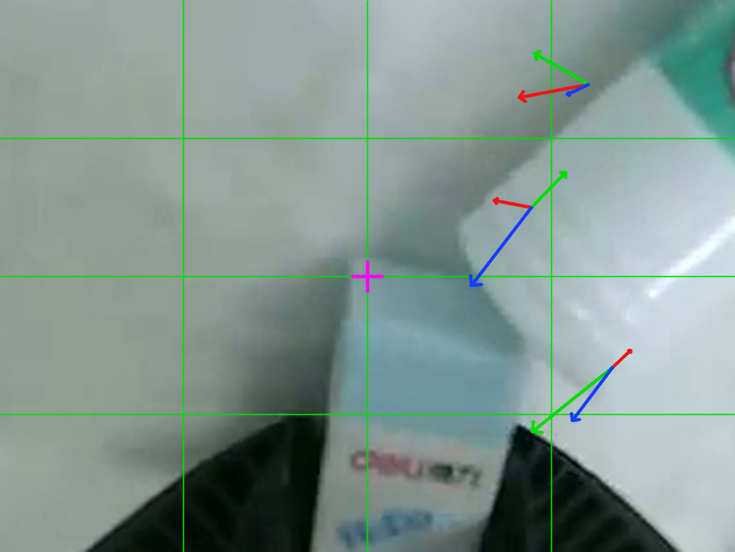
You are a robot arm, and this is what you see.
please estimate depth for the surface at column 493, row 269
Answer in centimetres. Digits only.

12.2

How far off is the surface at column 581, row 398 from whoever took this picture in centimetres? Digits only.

15.2

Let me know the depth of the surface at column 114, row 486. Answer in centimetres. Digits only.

15.1

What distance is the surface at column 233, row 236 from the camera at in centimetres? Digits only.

13.8

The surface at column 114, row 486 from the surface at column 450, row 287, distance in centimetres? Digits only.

5.3

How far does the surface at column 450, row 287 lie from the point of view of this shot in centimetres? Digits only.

13.2

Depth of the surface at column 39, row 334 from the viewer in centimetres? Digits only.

14.3

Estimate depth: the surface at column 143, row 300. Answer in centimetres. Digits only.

14.1

